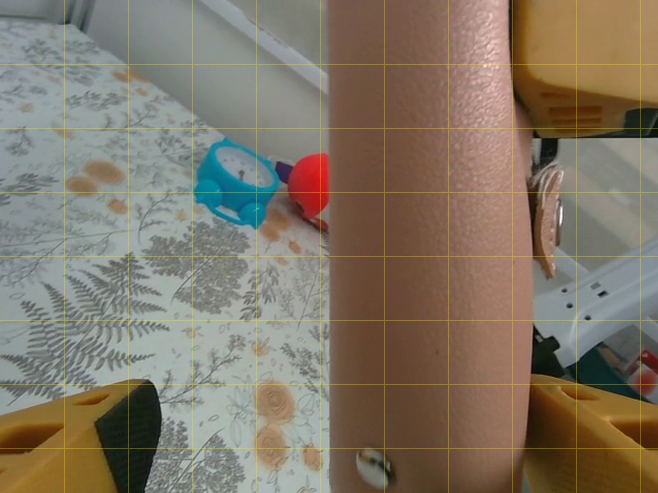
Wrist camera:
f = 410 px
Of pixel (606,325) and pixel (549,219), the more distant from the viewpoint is pixel (606,325).
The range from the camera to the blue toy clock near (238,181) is 0.509 m.
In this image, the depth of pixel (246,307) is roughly 0.416 m.
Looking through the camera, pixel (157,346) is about 0.327 m away.
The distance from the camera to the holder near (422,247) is 0.054 m.
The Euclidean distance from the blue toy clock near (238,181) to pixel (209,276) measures 0.146 m.
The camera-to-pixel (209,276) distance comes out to 0.416 m.
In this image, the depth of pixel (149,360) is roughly 0.315 m.
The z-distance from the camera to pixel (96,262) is 0.351 m.
